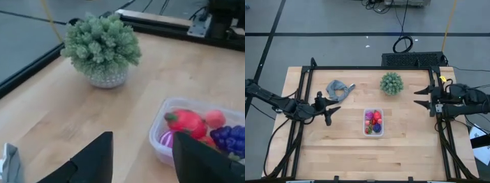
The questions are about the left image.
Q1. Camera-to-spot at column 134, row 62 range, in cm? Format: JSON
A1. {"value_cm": 44.4}

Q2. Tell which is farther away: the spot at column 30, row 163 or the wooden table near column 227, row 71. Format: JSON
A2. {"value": "wooden table near column 227, row 71"}

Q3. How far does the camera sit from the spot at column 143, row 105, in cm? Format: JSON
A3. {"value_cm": 44.0}

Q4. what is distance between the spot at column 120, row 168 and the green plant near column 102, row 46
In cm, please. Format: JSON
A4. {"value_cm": 21.5}

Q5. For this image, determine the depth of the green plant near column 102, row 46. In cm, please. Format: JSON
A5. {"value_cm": 41.4}

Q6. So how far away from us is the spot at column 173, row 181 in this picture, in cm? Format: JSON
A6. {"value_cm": 30.9}

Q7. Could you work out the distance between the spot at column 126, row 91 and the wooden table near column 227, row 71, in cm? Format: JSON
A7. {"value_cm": 25.9}

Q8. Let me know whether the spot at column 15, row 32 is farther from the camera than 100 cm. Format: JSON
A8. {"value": true}

